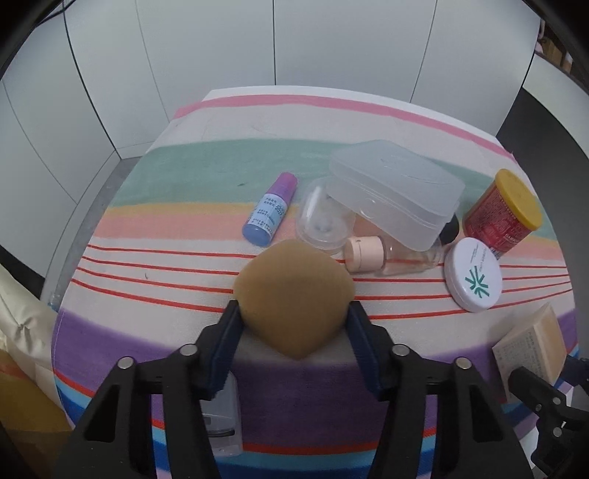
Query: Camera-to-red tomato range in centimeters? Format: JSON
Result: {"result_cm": null}
Query: What's the camera's distance to the tan makeup sponge in centimeters? Format: JSON
Result: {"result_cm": 10.4}
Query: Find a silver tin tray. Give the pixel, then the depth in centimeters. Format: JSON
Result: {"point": null, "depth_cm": null}
Query: how far away is pixel x=461, y=118 from the camera in this shot
[centimeters] Format: JSON
Result: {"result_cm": 55.2}
Query: what is distance of pixel x=215, y=389 to the camera
[centimeters] Format: JSON
Result: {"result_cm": 6.7}
